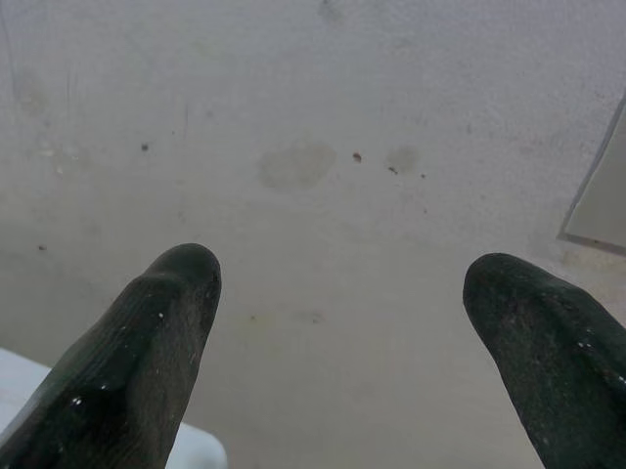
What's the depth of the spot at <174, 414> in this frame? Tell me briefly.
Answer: The depth of the spot at <174, 414> is 7.7 centimetres.
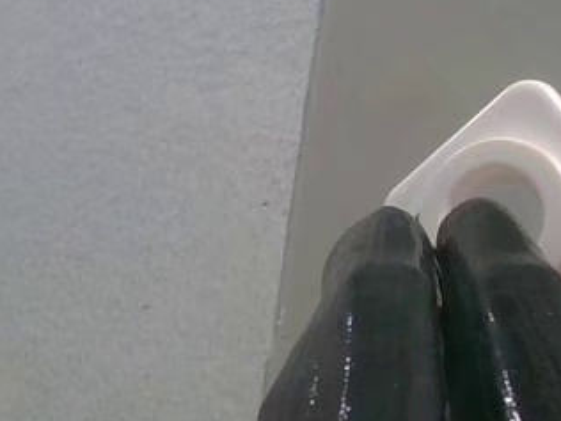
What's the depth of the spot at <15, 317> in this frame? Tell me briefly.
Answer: The depth of the spot at <15, 317> is 25.0 centimetres.
